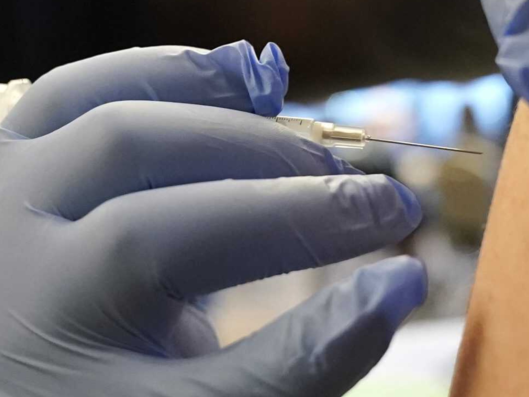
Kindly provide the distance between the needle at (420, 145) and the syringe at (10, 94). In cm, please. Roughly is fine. Between the needle at (420, 145) and the syringe at (10, 94), the distance is 9 centimeters.
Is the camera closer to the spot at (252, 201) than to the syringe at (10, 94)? Yes
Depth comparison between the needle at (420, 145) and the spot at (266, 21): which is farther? From the camera's viewpoint, the farther of the needle at (420, 145) and the spot at (266, 21) is the spot at (266, 21).
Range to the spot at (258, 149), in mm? The camera is separated from the spot at (258, 149) by 151 millimeters.
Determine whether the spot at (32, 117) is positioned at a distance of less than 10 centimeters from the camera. No
